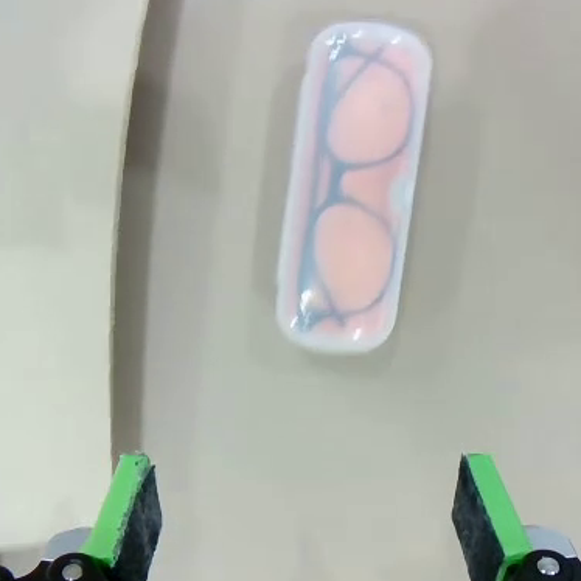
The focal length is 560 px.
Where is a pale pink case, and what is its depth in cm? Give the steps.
Location: (354, 187)
Endpoints: (289, 179), (412, 196)
Apparent span = sqrt((412 - 289)^2 + (196 - 179)^2) = 124 px
True span ≈ 6.5 cm
Depth = focal length * true span / apparent span = 560 * 6.5 / 124 = 29.4 cm
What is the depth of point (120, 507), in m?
0.109
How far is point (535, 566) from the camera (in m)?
0.093
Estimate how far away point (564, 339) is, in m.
0.311
